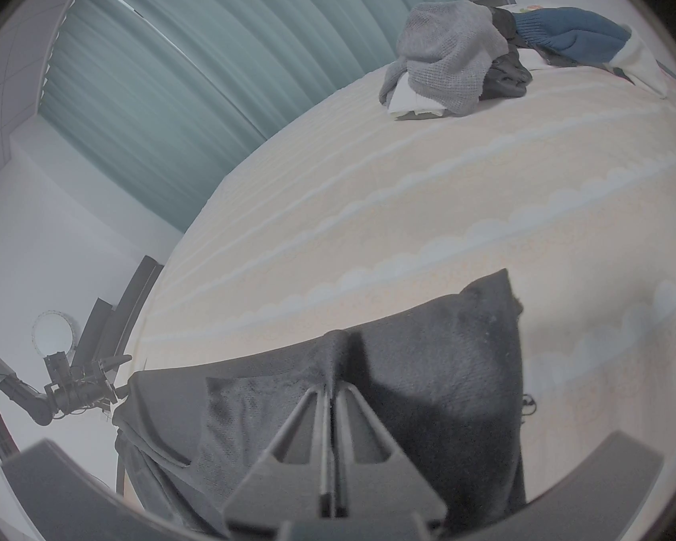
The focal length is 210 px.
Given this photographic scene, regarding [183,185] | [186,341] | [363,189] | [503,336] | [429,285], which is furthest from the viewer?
[183,185]

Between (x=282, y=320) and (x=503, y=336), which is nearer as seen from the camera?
(x=503, y=336)

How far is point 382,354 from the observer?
8.7 centimetres

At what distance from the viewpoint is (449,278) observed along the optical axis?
10.1 centimetres

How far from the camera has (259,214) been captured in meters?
0.316

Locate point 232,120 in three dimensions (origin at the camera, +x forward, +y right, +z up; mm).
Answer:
(1139, -714, 1047)

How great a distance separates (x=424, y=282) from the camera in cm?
10.8

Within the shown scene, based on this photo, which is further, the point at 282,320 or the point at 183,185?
the point at 183,185

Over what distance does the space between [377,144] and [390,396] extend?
25.5 cm

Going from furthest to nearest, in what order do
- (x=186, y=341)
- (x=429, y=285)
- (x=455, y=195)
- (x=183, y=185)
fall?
(x=183, y=185)
(x=186, y=341)
(x=455, y=195)
(x=429, y=285)

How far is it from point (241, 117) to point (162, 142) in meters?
0.764

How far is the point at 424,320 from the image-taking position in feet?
0.290

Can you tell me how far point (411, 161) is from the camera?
0.568ft

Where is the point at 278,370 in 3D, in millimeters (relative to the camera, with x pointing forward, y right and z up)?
(113, -35, -60)

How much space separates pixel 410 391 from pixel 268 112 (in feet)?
5.214

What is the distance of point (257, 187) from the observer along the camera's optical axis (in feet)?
1.430

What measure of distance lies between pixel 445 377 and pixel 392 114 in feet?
0.966

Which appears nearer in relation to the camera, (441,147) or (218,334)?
(441,147)

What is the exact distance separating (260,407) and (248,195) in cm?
45.1

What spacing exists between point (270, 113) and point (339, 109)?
979mm

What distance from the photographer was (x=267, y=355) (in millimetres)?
128

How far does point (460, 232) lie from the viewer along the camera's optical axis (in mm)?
111

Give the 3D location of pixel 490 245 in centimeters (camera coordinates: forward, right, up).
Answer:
(9.7, 8.2, 1.4)
